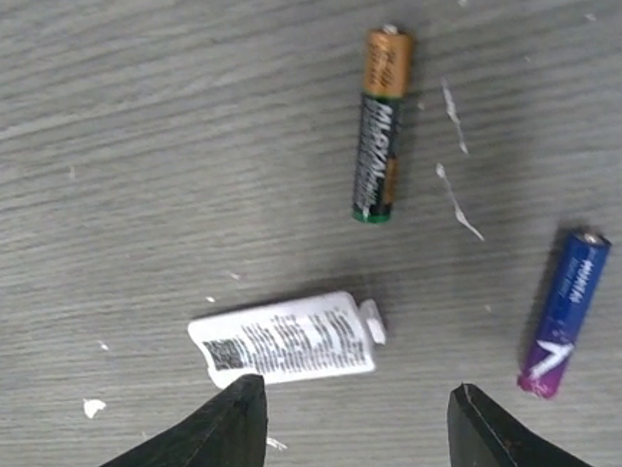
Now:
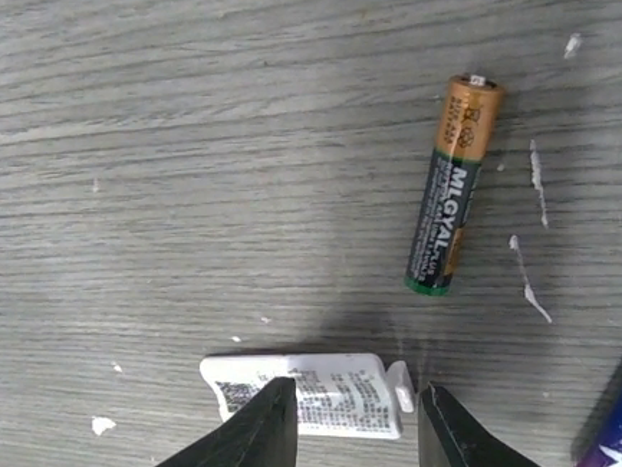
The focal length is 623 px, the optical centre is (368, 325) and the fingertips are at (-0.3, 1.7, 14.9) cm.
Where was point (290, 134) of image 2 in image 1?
[240, 100]
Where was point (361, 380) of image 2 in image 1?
[336, 317]
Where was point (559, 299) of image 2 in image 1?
[486, 217]
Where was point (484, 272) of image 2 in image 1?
[420, 201]
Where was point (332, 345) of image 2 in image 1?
[299, 290]
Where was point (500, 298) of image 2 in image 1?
[436, 223]
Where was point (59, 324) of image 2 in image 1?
[46, 311]
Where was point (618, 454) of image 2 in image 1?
[554, 346]
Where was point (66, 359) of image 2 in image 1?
[55, 346]
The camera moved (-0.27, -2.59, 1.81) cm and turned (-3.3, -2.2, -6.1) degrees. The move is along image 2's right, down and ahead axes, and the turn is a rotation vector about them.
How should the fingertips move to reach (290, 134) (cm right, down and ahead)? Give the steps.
Same point in image 1: (240, 100)
Lens distortion: small
Without the rotation = (240, 100) rotated by (3.3, 2.2, 6.1) degrees = (289, 49)
Parallax in y = 49 - 134 = -85 px
Pixels from centre = 49 - 325 = -276 px
Depth = (focal length · move down - pixels from centre · move ahead) / parallax = (623 · (-2.59) - (-276) · 1.81) / (-85) = (-1613.57 - (-499.56)) / (-85) = -1114.01 / (-85) = 13.1 cm
Right of the camera = (x - centre x) · depth / focal length = (290 - 368) · 13.1 / 623 = -1.6 cm
Down from the camera = (y - centre y) · depth / focal length = (134 - 325) · 13.1 / 623 = -4.0 cm
Offset = (right, down, depth) - fingertips = (-1.6, -4.0, 13.1) - (-0.3, 1.7, 14.9) = (-1.3, -5.7, -1.8) cm
Would the fingertips close on that exact spot? no
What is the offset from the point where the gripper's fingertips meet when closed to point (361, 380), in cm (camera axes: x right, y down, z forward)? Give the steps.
Same point in image 1: (336, 317)
Lens distortion: small
Without the rotation = (336, 317) rotated by (3.3, 2.2, 6.1) degrees = (363, 279)
Parallax in y = 279 - 380 = -101 px
Pixels from centre = 279 - 325 = -46 px
Depth = (focal length · move down - pixels from centre · move ahead) / parallax = (623 · (-2.59) - (-46) · 1.81) / (-101) = (-1613.57 - (-83.26)) / (-101) = -1530.31 / (-101) = 15.2 cm
Right of the camera = (x - centre x) · depth / focal length = (361 - 368) · 15.2 / 623 = -0.2 cm
Down from the camera = (y - centre y) · depth / focal length = (380 - 325) · 15.2 / 623 = 1.3 cm
Offset = (right, down, depth) - fingertips = (-0.2, 1.3, 15.2) - (-0.3, 1.7, 14.9) = (0.1, -0.4, 0.3) cm
Would the fingertips close on that exact spot? yes
